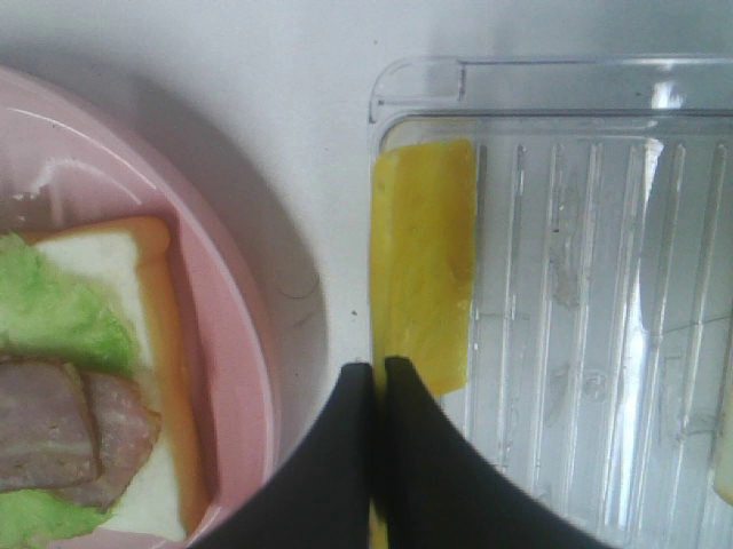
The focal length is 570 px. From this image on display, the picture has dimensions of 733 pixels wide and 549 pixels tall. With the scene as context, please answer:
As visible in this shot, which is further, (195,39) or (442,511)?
(195,39)

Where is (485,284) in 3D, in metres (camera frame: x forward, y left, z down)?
(0.186, -0.038, 0.010)

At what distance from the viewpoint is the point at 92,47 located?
18.7 cm

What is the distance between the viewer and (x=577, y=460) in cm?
19.5

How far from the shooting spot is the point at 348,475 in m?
0.077

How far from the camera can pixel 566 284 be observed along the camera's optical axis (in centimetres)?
18.3

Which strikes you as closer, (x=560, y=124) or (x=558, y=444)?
(x=560, y=124)

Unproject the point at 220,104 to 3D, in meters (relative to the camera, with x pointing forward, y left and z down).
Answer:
(0.186, 0.047, -0.048)

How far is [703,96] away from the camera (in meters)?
0.165

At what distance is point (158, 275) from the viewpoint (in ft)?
0.606

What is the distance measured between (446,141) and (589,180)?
46 millimetres

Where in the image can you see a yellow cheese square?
(423, 253)

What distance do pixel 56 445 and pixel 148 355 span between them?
40 millimetres

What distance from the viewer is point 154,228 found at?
0.603ft

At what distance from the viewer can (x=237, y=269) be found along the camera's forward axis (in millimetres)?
168

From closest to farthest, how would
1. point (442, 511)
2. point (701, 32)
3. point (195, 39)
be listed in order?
point (442, 511)
point (701, 32)
point (195, 39)

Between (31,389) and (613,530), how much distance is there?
7.75 inches
